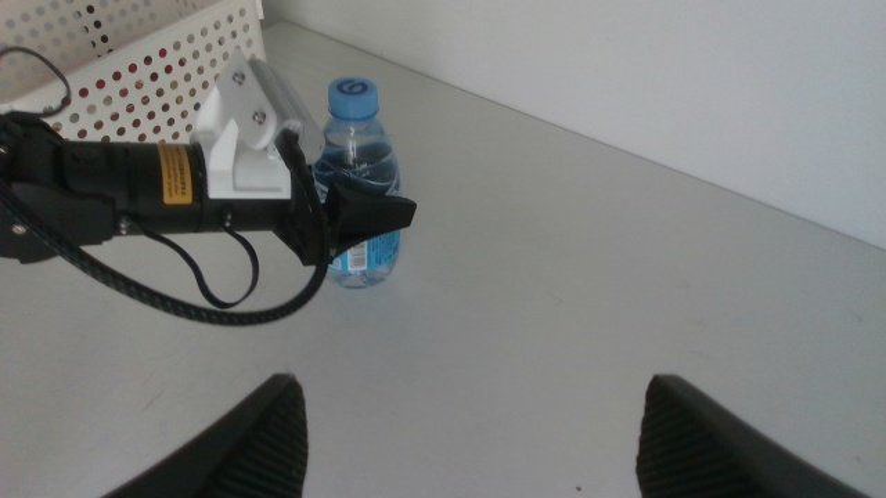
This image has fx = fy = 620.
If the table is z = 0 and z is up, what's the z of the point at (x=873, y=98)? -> 13.6 centimetres.
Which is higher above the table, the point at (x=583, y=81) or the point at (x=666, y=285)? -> The point at (x=583, y=81).
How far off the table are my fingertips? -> 29.5 centimetres.
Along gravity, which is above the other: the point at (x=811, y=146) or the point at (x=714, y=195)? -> The point at (x=811, y=146).
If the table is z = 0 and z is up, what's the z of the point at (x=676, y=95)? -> 8.6 centimetres.
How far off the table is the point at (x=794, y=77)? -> 13.4 centimetres.
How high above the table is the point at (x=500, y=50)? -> 7.2 centimetres.
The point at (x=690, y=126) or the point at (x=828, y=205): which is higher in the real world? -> The point at (x=690, y=126).
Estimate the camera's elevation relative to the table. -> 40.2 centimetres.
